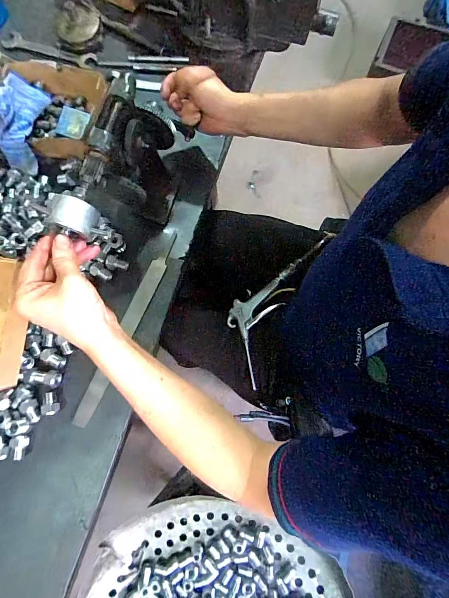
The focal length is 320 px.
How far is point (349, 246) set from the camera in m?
0.539

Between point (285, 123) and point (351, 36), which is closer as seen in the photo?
point (285, 123)

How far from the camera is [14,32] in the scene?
23.19 inches

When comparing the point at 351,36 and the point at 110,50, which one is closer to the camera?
the point at 110,50

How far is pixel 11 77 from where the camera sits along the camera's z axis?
496 millimetres

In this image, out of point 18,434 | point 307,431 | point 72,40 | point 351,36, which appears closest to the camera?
point 18,434

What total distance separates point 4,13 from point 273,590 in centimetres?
102.9

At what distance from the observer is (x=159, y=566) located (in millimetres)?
442

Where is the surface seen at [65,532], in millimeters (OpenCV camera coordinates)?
(-204, 300, 412)

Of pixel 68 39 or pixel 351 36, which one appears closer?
pixel 68 39

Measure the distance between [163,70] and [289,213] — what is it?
70.0 centimetres

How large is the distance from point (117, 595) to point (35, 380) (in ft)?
1.005

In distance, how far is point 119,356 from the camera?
30.7 centimetres

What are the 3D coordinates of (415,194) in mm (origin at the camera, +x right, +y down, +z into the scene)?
(274, -149, 460)

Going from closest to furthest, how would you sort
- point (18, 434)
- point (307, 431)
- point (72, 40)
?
point (18, 434)
point (307, 431)
point (72, 40)

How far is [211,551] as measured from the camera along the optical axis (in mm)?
439

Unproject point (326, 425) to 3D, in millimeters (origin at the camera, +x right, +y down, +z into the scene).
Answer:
(160, 198, 503)

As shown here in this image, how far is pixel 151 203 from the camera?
0.490 m

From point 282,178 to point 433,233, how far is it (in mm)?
1057

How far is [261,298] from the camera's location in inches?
23.76

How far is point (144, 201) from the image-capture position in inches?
19.15

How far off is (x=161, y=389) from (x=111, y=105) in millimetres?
314

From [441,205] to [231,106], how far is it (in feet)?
1.069
